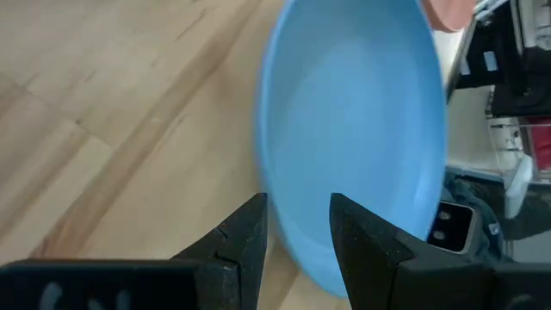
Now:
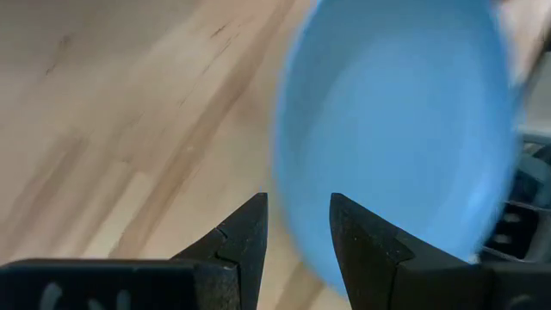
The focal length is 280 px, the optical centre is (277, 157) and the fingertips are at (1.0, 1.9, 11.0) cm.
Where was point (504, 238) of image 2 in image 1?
[440, 234]
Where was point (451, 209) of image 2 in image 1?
[399, 206]
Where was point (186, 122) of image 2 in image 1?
[154, 89]
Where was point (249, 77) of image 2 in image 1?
[224, 54]
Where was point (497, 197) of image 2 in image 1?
[437, 196]
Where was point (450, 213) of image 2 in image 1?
[398, 210]
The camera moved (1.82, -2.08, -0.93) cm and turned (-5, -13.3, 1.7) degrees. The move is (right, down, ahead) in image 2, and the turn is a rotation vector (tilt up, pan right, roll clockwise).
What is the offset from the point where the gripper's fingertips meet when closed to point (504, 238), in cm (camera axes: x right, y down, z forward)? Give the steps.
Same point in image 1: (440, 234)
Lens distortion: small
Without the rotation = (440, 234) rotated by (5, 13.3, -1.7) degrees = (540, 213)
Disparity in x = 540 − 504 = 36 px
Pixels from centre = 540 − 277 = 263 px
Depth = (focal length × move right − pixels from centre × move ahead) / disparity = (280 × 1.82 − 263 × (-0.93)) / 36 = (509.6 − (-244.59)) / 36 = 754.19 / 36 = 20.9 cm
Right of the camera ≈ 17.2 cm
Down from the camera ≈ 6.1 cm
From the fingertips = (right, down, depth) − fingertips = (17.2, 6.1, 20.9) − (1.0, 1.9, 11.0) = (16.2, 4.2, 9.9) cm
Between the fingers? no
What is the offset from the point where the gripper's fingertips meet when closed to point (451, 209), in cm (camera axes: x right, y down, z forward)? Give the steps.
Same point in image 1: (399, 206)
Lens distortion: small
Without the rotation = (399, 206) rotated by (5, 13.3, -1.7) degrees = (486, 181)
Disparity in x = 486 − 451 = 35 px
Pixels from centre = 486 − 277 = 209 px
Depth = (focal length × move right − pixels from centre × move ahead) / disparity = (280 × 1.82 − 209 × (-0.93)) / 35 = (509.6 − (-194.37)) / 35 = 703.97 / 35 = 20.1 cm
Right of the camera = (x − centre x) × depth / focal length = (451 − 277) × 20.1 / 280 = 12.5 cm
Down from the camera = (y − centre y) × depth / focal length = (209 − 157) × 20.1 / 280 = 3.7 cm
From the fingertips = (right, down, depth) − fingertips = (12.5, 3.7, 20.1) − (1.0, 1.9, 11.0) = (11.5, 1.8, 9.1) cm
Between the fingers? no
